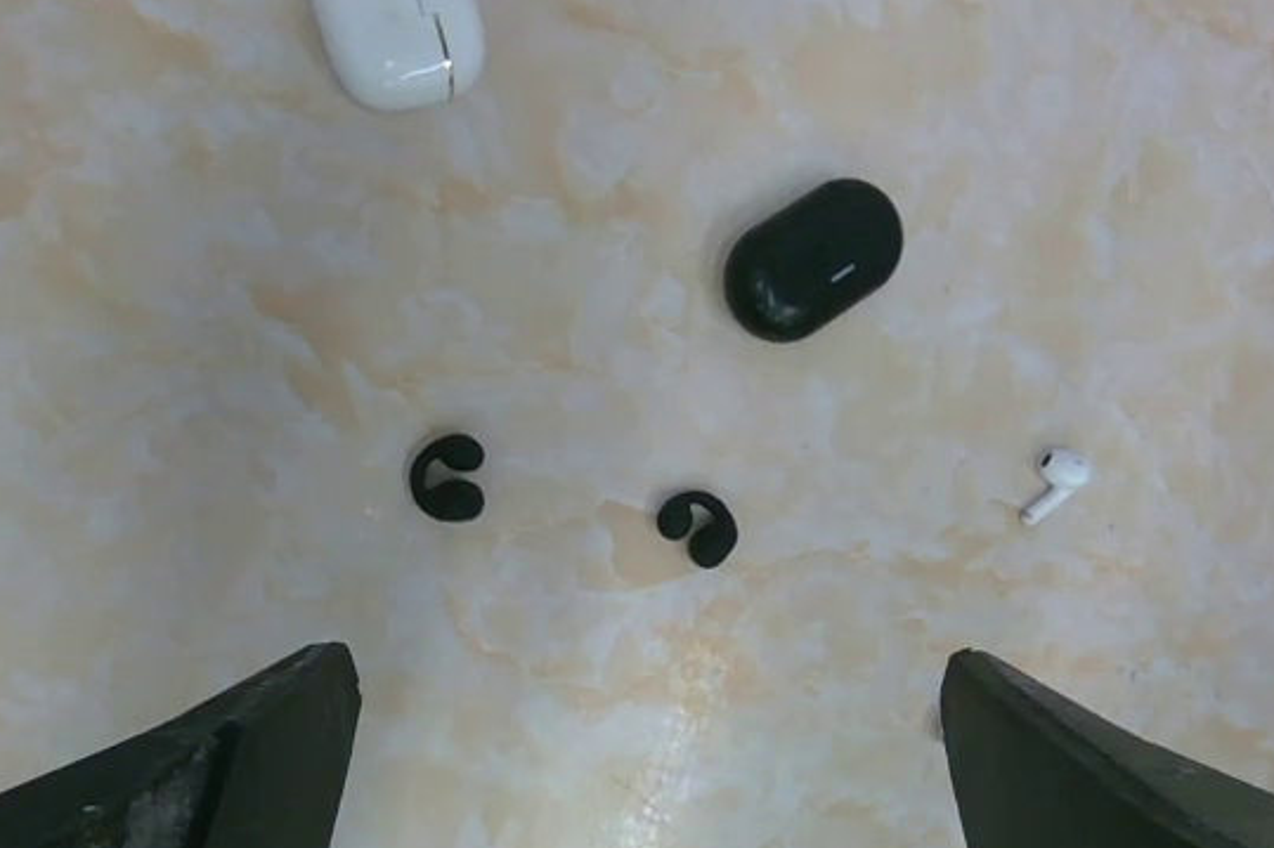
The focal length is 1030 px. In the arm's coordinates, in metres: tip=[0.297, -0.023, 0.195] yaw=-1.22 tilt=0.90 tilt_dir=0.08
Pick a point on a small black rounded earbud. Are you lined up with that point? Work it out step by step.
Small black rounded earbud: at (452, 501)
Spot straight below the gripper: (452, 598)
Gap right in the picture ≈ -0.002 m
Gap up in the picture ≈ 0.030 m
Picture right, in the arm's axes = (cos(yaw), sin(yaw)) = (cos(-1.22), sin(-1.22)) = (0.344, -0.939)
Picture up, in the arm's axes = (-sin(yaw), cos(yaw)) = (0.939, 0.344)
Move = gap right × picture right + gap up × picture up = -0.002 × (0.344, -0.939) + 0.030 × (0.939, 0.344) = (0.027, 0.012) m
Target = tip + move = (0.297, -0.023) + (0.027, 0.012) = (0.324, -0.011) m
Length of the move = √(0.027² + 0.012²) = 0.030 m
Lined up (within 0.02 m)? 0.030 ≥ 0.02, so no
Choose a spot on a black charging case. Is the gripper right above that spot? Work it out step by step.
Black charging case: at (814, 258)
Spot straight below the gripper: (452, 598)
Gap right in the picture ≈ 0.110 m
Gap up in the picture ≈ 0.110 m
Picture right, in the arm's axes = (cos(yaw), sin(yaw)) = (cos(-1.22), sin(-1.22)) = (0.344, -0.939)
Picture up, in the arm's axes = (-sin(yaw), cos(yaw)) = (0.939, 0.344)
Move = gap right × picture right + gap up × picture up = 0.110 × (0.344, -0.939) + 0.110 × (0.939, 0.344) = (0.141, -0.065) m
Target = tip + move = (0.297, -0.023) + (0.141, -0.065) = (0.438, -0.088) m
Length of the move = √(0.141² + (-0.065)²) = 0.155 m
Lined up (within 0.02 m)? 0.155 ≥ 0.02, so no
